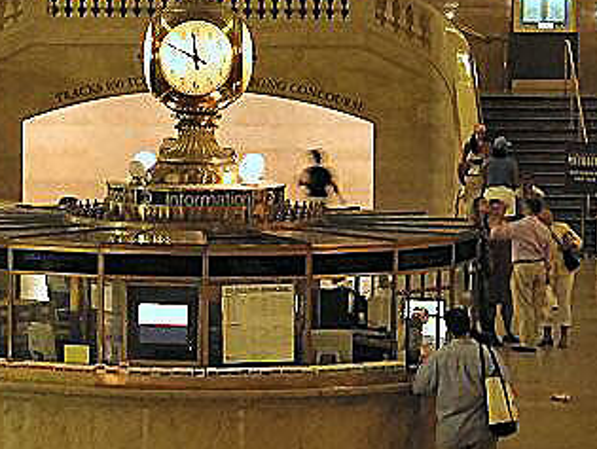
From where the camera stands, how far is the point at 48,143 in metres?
31.8

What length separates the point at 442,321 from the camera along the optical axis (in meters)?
13.1

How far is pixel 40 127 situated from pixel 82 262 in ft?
64.5

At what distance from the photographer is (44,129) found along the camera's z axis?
31.8 m

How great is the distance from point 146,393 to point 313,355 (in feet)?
2.84

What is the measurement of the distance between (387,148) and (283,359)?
18.1m

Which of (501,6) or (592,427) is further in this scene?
(501,6)

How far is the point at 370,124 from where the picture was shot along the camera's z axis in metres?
31.7

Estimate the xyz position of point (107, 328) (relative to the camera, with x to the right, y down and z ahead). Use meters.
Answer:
(-0.93, 0.51, 12.41)

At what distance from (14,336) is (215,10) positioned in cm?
212

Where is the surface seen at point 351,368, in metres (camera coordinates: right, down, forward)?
(0.26, 0.71, 12.67)

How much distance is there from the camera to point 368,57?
30429mm

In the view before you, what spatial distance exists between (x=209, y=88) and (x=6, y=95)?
1691 centimetres

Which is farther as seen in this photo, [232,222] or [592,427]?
[592,427]

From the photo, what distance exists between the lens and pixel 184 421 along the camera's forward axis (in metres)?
12.4

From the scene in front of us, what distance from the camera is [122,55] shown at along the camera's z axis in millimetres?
30113

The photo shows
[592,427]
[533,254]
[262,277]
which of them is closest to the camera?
[262,277]

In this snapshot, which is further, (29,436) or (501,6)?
(501,6)

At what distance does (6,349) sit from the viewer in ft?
41.5

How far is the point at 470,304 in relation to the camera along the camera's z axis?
13.6 m

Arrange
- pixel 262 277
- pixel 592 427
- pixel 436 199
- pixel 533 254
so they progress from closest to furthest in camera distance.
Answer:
pixel 262 277, pixel 592 427, pixel 533 254, pixel 436 199

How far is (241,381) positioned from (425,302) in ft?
3.70

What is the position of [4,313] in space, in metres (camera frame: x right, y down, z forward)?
(-1.45, 0.44, 12.63)
